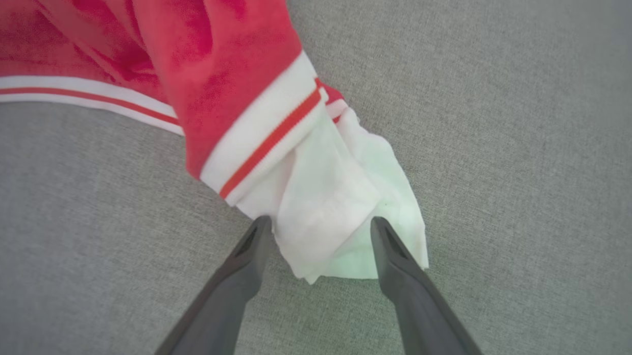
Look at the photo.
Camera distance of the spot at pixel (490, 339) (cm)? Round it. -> 14
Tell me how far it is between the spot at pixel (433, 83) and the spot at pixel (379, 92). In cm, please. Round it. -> 4
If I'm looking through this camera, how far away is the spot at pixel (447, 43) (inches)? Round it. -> 7
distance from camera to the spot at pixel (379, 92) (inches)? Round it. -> 6
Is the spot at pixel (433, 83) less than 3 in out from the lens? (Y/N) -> N.
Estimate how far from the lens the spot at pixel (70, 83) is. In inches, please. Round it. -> 5
